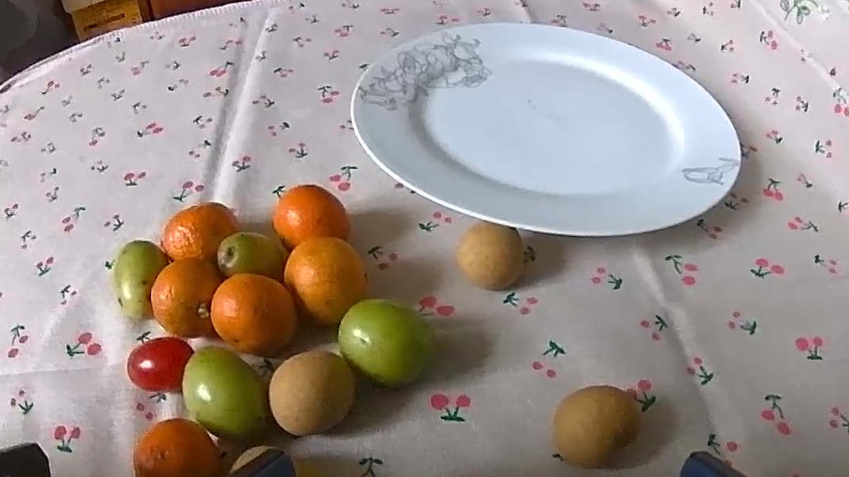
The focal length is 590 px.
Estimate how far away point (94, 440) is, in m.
0.187
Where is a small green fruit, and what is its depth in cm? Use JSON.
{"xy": [250, 254], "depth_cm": 21.5}
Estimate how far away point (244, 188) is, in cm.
27.1
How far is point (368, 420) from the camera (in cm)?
20.2
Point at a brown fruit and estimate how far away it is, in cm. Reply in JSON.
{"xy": [311, 392], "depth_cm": 18.5}
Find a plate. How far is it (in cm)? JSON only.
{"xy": [703, 118], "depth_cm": 30.7}
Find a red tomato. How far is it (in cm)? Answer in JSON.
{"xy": [160, 364], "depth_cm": 19.4}
